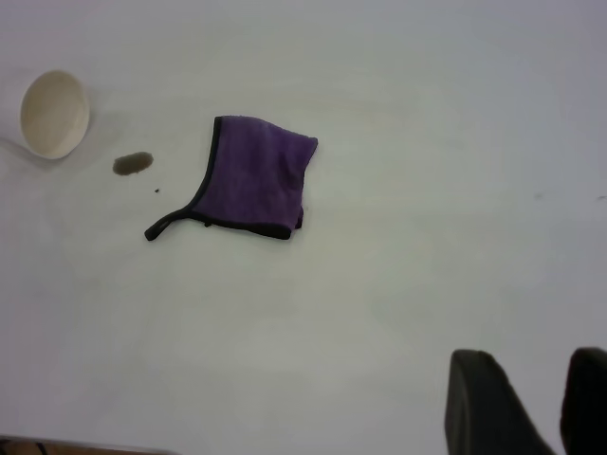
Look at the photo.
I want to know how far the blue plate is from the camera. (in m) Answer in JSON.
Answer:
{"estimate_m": null}
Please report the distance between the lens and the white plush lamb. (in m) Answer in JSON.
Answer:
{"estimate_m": null}
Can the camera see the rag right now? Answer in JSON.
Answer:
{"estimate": true}
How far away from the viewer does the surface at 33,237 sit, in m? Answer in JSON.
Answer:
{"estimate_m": 0.555}
